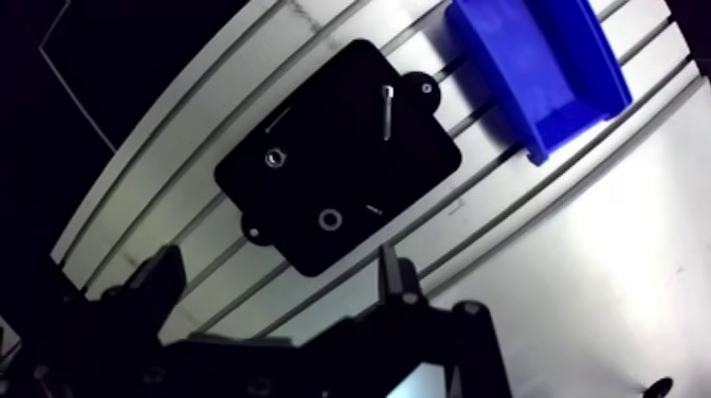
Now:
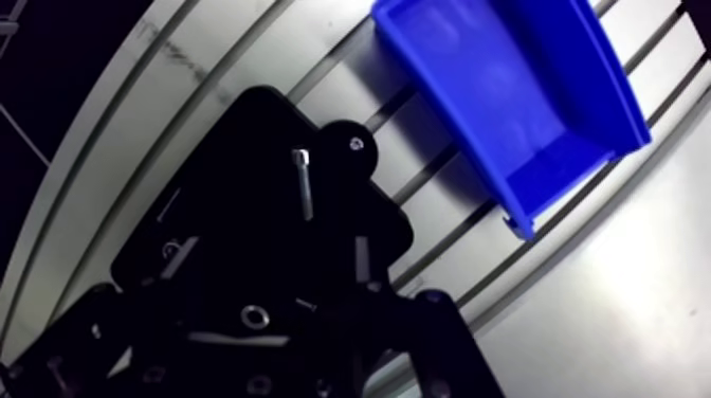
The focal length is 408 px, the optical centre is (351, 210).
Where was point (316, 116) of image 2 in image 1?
[399, 67]
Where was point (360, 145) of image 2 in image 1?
[429, 89]
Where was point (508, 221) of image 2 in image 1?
[530, 158]
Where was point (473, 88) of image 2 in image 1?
[510, 60]
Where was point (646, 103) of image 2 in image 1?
[636, 87]
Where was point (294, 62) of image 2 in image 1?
[388, 27]
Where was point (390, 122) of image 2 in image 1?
[450, 77]
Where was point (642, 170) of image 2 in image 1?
[634, 138]
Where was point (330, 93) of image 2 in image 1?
[410, 52]
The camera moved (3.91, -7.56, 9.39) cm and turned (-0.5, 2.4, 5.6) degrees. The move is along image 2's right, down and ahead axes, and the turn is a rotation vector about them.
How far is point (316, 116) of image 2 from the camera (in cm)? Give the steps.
Match in image 1: (399, 67)
Lens distortion: too large to triangulate
Depth ≈ 26.1 cm
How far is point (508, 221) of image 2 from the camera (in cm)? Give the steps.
Match in image 1: (530, 158)
Lens distortion: too large to triangulate
Depth ≈ 25.4 cm
